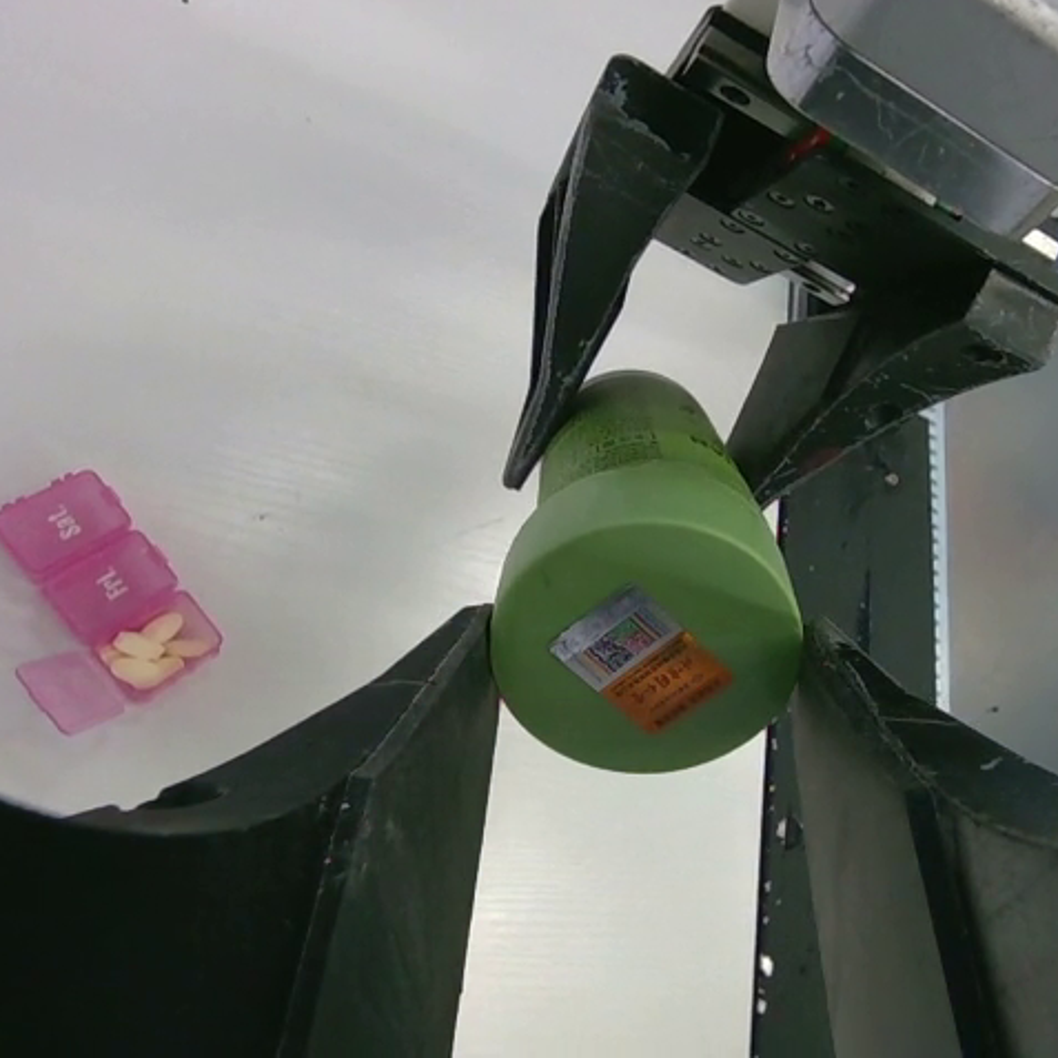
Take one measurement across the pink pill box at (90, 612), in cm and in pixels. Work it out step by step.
Actual size ≈ 8.5 cm
Endpoints: (16, 501), (148, 698)
Apparent size = √((148 - 16)² + (698 - 501)²) = 237 px
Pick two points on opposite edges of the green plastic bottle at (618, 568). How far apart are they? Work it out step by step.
Actual size ≈ 4.7 cm
Endpoints: (520, 532), (801, 636)
Apparent size = √((801 - 520)² + (636 - 532)²) = 300 px
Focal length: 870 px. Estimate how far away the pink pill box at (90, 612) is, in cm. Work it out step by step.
Distance = focal length · actual size / apparent size = 870 · 8.5 / 237 = 31.2 cm
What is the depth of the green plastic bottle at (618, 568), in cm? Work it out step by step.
Distance = focal length · actual size / apparent size = 870 · 4.7 / 300 = 13.6 cm
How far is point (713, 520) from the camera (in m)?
0.131
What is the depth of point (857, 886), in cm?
9.9
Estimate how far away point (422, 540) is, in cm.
40.1
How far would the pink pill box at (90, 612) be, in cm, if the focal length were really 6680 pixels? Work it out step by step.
Distance = focal length · actual size / apparent size = 6680 · 8.5 / 237 = 239.6 cm
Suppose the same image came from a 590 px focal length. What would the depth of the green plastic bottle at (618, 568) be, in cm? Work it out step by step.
Distance = focal length · actual size / apparent size = 590 · 4.7 / 300 = 9.2 cm
